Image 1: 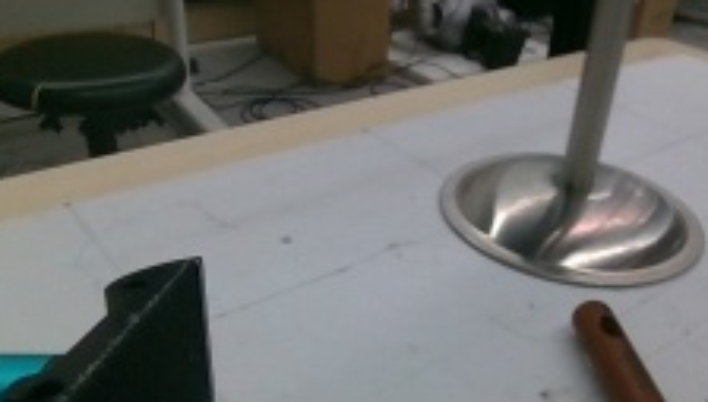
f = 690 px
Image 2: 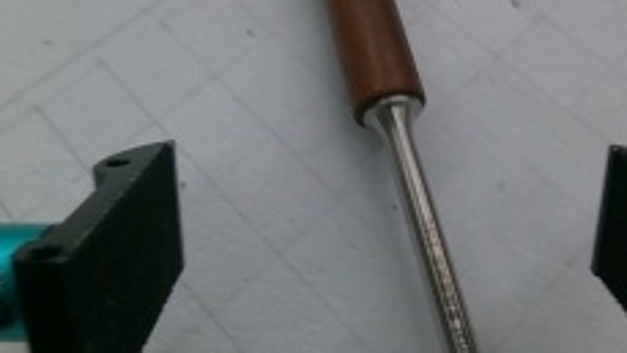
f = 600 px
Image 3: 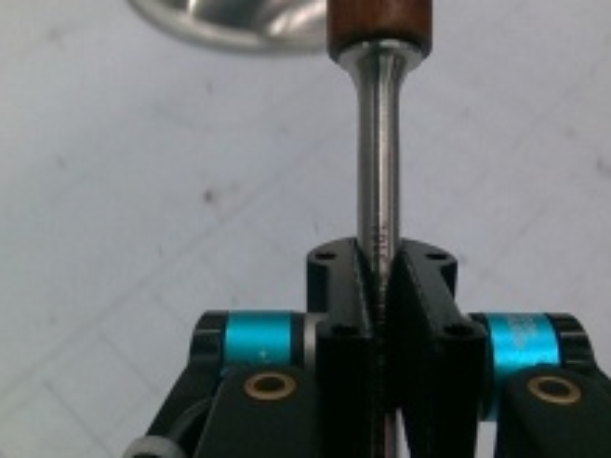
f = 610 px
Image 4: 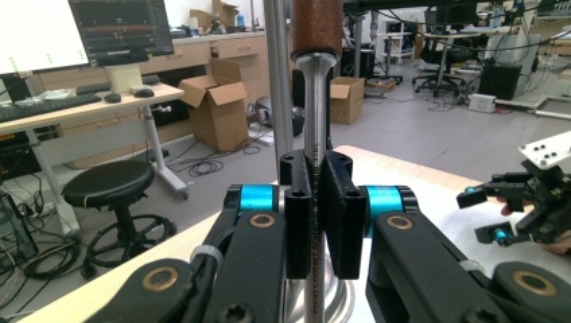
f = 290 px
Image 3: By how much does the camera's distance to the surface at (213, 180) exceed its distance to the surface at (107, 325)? It's 37 millimeters deeper.
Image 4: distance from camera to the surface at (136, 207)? Depth: 1651 millimeters.
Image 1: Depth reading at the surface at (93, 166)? Somewhere near 430 millimeters.
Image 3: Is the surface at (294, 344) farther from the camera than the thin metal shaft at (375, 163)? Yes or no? No
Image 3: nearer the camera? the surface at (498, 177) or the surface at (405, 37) The surface at (405, 37) is closer.
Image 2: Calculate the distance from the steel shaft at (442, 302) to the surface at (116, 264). Around 67 millimeters.
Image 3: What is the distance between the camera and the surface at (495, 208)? Looks like 216 millimeters.
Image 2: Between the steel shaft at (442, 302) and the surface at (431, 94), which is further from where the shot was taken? The farther one is the surface at (431, 94).
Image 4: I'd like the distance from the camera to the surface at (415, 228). The depth is 68 millimeters.
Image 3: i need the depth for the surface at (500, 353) It's 80 millimeters away.
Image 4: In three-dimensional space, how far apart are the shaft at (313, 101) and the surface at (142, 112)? ~2034 millimeters
